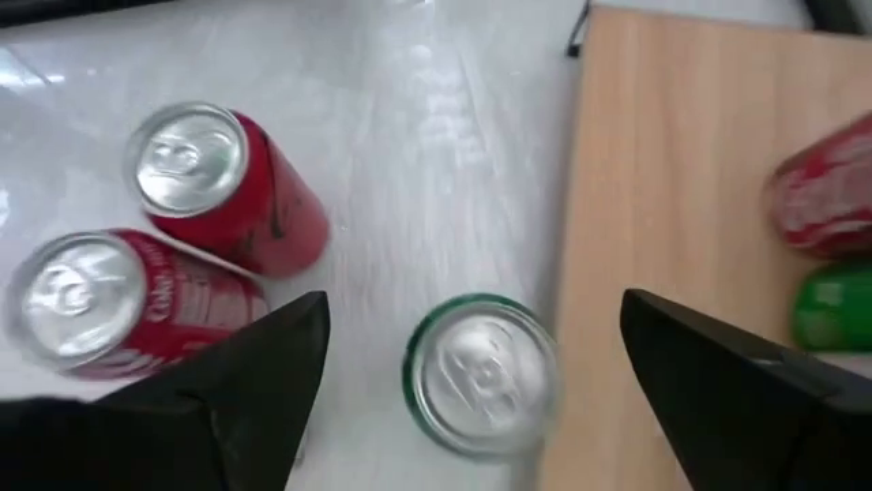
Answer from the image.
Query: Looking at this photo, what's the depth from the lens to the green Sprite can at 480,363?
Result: About 16.1 cm.
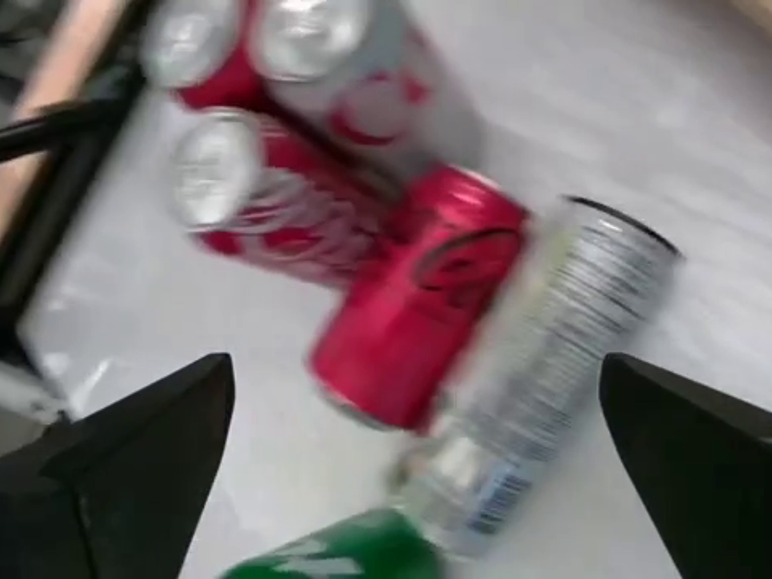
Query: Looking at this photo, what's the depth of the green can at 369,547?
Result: About 22.1 cm.
